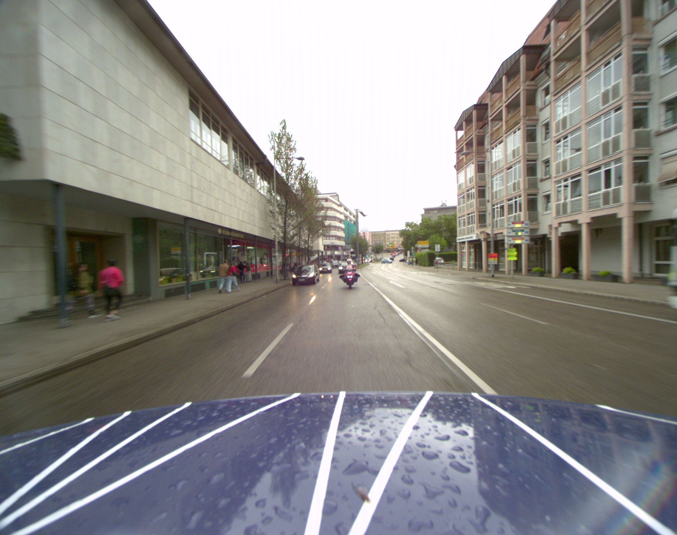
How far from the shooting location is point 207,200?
12.8 m

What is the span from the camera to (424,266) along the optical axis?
167ft

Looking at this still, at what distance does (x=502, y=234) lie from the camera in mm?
23452

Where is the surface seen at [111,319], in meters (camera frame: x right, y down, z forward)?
(-6.20, 1.42, 7.18)

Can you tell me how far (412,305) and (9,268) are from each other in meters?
12.1

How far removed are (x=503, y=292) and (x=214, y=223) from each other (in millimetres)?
15701

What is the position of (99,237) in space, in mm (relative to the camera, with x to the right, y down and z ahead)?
(-8911, -1109, 9745)

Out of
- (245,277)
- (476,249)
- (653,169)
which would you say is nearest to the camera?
(653,169)

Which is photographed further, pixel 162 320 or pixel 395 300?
pixel 395 300

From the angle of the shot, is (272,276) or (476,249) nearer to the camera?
(272,276)

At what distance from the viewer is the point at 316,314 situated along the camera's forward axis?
26.9 feet

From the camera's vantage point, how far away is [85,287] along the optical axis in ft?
24.4

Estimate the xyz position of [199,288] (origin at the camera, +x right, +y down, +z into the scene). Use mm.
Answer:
(-8018, 1182, 15045)

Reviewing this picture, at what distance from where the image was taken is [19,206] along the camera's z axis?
7.44 m

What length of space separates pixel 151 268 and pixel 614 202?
76.4 feet

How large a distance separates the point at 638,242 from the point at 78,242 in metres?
28.6

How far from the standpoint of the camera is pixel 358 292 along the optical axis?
14.2m

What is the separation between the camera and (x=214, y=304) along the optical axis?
35.4ft

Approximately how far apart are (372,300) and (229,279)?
7.77 meters

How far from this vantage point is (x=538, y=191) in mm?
20207

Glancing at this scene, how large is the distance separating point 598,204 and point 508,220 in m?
7.97

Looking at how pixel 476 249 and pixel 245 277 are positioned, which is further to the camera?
pixel 476 249

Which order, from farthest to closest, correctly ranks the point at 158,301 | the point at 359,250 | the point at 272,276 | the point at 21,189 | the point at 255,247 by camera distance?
the point at 359,250, the point at 272,276, the point at 255,247, the point at 158,301, the point at 21,189
